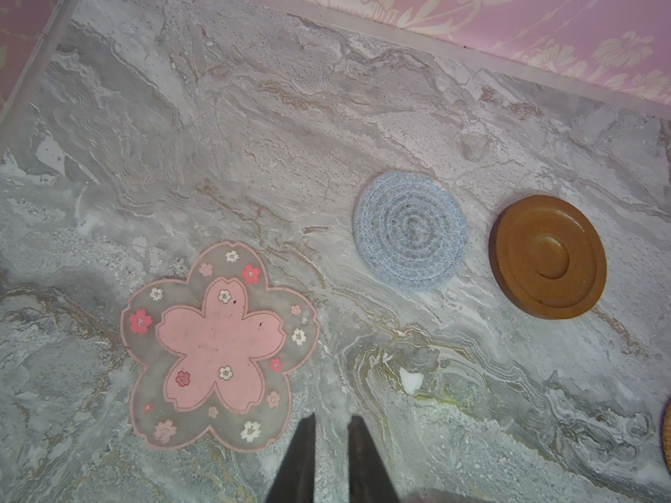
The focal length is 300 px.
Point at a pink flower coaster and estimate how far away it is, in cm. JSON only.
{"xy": [216, 333], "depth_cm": 24.3}
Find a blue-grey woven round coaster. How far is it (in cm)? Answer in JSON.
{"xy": [408, 217], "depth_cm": 27.3}
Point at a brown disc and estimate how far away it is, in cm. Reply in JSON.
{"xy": [547, 253], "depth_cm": 28.0}
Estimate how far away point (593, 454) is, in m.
0.252
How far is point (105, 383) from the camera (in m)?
0.228
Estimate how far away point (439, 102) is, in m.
0.310
